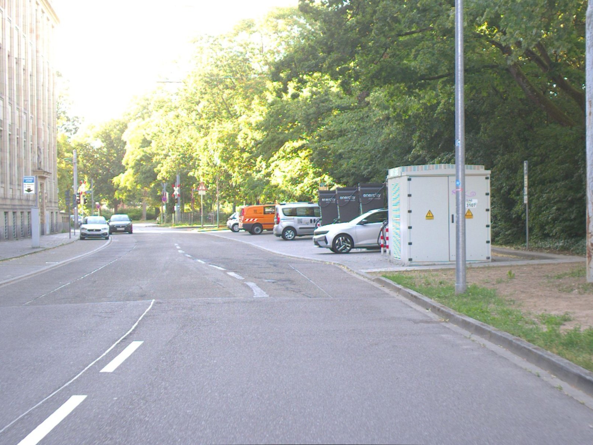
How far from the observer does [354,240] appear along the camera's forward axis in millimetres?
42476

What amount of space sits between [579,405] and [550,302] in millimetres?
9453

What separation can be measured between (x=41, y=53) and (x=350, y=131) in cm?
2228

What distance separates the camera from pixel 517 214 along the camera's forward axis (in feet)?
136

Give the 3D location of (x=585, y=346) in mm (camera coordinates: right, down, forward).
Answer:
(2838, 1205, 12438)

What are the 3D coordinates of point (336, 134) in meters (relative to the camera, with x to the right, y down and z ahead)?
(2.06, -4.51, 65.27)

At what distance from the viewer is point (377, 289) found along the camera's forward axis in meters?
23.6

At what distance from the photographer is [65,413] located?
944cm

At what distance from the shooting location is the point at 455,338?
15.0 metres

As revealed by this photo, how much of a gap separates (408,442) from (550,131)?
30268 millimetres

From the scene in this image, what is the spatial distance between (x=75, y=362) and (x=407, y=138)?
43.9 metres

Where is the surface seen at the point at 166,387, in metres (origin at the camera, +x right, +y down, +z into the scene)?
(-1.11, 1.40, 10.82)

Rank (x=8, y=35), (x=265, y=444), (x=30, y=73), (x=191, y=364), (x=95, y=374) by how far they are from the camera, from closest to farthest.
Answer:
1. (x=265, y=444)
2. (x=95, y=374)
3. (x=191, y=364)
4. (x=8, y=35)
5. (x=30, y=73)

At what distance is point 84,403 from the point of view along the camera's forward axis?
9.97 meters

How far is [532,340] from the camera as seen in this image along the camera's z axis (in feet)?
44.2

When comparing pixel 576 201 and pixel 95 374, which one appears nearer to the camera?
pixel 95 374

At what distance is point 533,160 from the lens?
3891 centimetres

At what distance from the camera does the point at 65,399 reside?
10186 millimetres

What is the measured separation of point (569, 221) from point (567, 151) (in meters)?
3.30

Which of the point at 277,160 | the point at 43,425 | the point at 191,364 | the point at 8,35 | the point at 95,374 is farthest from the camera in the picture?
the point at 277,160

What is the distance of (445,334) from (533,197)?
73.7ft

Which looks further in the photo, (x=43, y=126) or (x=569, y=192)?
(x=43, y=126)

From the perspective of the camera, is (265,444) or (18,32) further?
(18,32)
